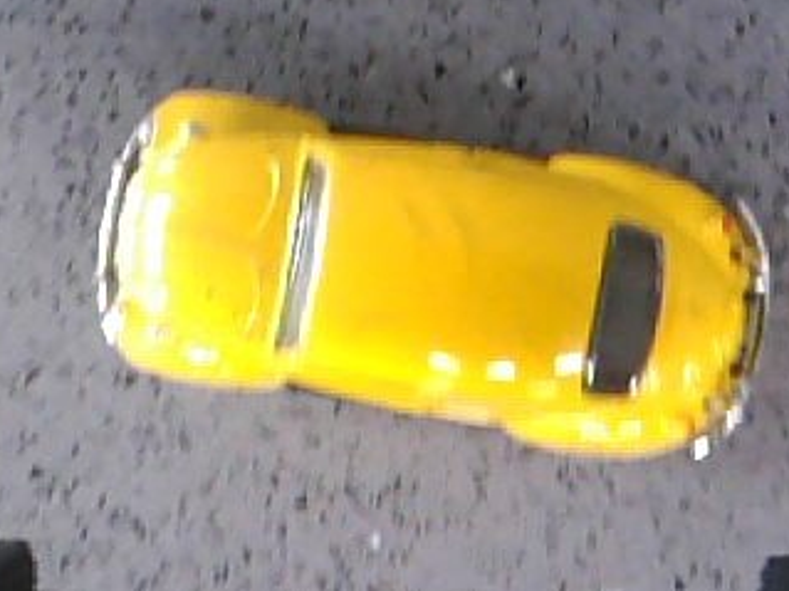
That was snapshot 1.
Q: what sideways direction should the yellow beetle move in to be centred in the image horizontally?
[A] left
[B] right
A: [A] left
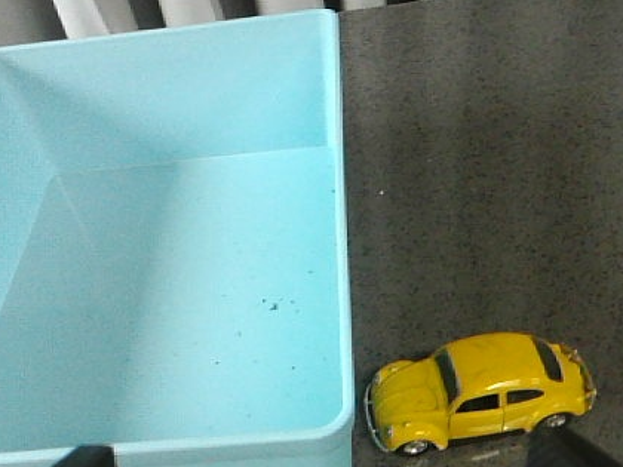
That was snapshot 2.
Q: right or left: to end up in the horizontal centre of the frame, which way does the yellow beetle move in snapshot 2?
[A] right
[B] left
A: [B] left
